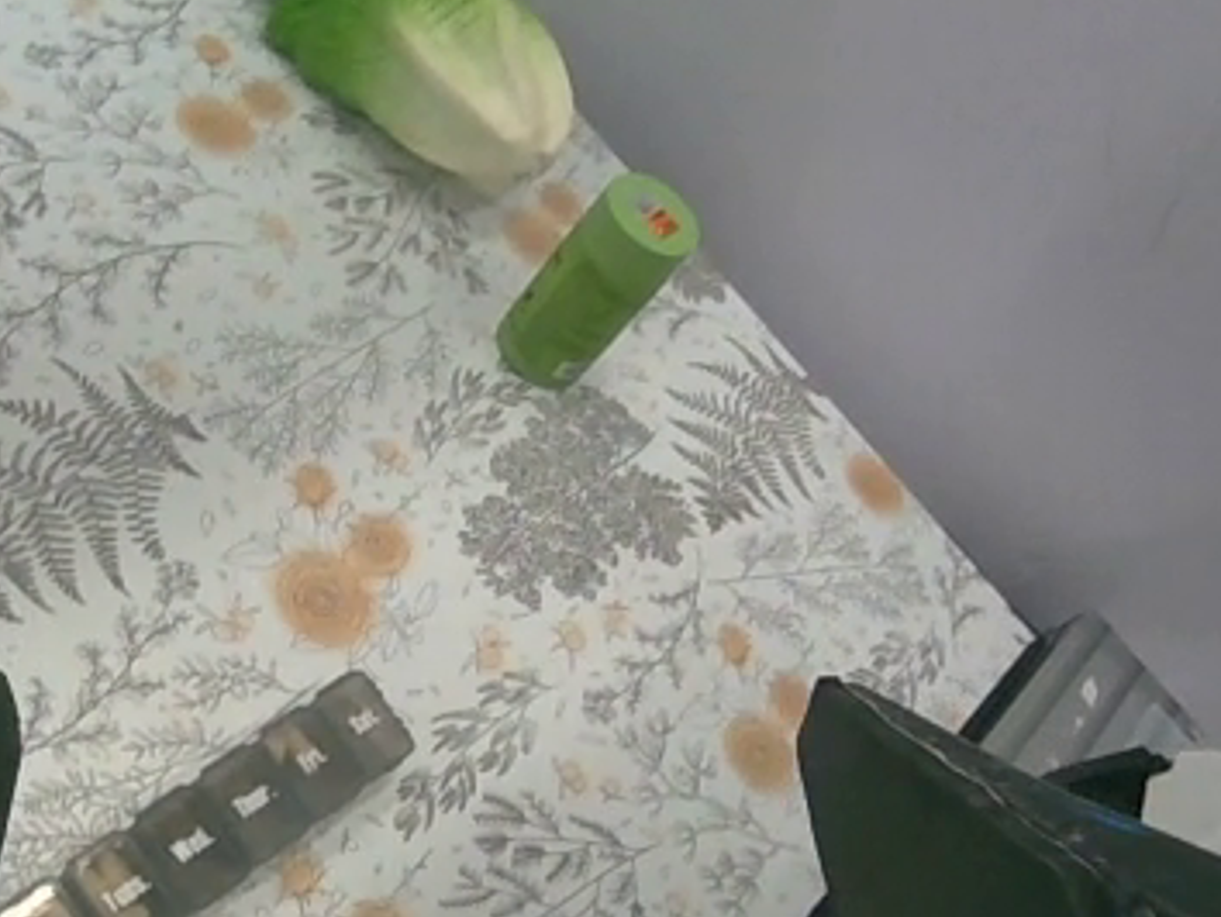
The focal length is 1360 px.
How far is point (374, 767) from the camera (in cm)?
50.8
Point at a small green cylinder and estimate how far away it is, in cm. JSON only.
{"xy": [636, 229], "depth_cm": 60.6}
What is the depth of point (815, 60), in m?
0.76
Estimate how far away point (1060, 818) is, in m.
0.10
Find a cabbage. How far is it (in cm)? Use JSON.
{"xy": [398, 18], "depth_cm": 66.3}
